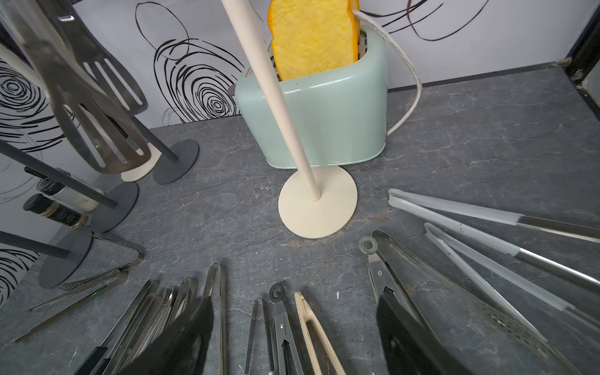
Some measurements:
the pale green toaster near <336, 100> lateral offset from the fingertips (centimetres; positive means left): -5
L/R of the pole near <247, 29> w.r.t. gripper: left
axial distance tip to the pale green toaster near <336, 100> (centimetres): 23
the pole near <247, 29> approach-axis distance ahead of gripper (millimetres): 134
